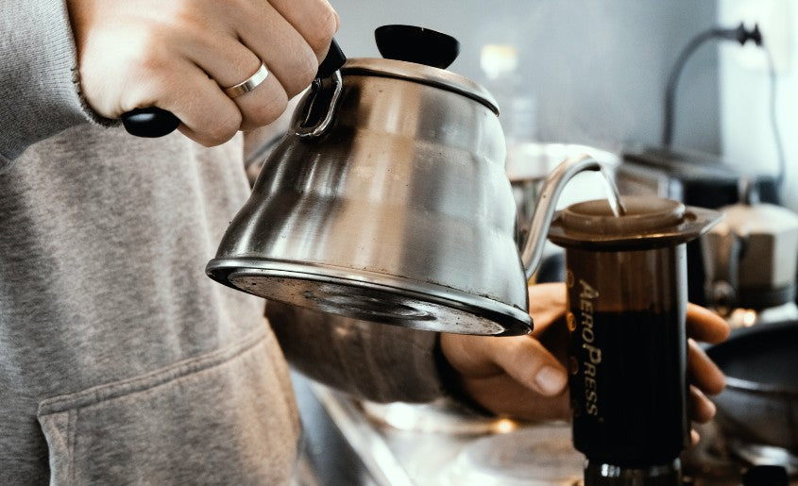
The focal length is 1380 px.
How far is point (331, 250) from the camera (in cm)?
59.3
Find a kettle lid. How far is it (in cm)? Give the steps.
Pixel: (418, 60)
Edge pixels: (347, 60), (494, 98)
Span in the image = √((494 - 347)² + (98 - 60)²) = 152 px
Actual span ≈ 7.1 cm
Depth = focal length × actual span / span in the image = 1380 × 7.1 / 152 = 64.5 cm
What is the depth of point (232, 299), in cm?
94.4
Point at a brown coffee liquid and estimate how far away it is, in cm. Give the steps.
Pixel: (629, 387)
Edge pixels: (623, 313), (635, 466)
Span in the image = √((635 - 623)² + (466 - 313)²) = 153 px
Actual span ≈ 8.4 cm
Depth = focal length × actual span / span in the image = 1380 × 8.4 / 153 = 75.8 cm
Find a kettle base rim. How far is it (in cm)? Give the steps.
Pixel: (370, 297)
Edge pixels: (206, 269), (529, 326)
Span in the image = √((529 - 206)² + (326 - 269)²) = 328 px
Actual span ≈ 14.7 cm
Depth = focal length × actual span / span in the image = 1380 × 14.7 / 328 = 61.8 cm
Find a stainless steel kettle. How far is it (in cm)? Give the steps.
Pixel: (393, 201)
Edge pixels: (229, 226), (600, 167)
Span in the image = √((600 - 229)² + (226 - 167)²) = 376 px
Actual span ≈ 17.0 cm
Depth = focal length × actual span / span in the image = 1380 × 17.0 / 376 = 62.4 cm
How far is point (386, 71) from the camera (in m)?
0.637
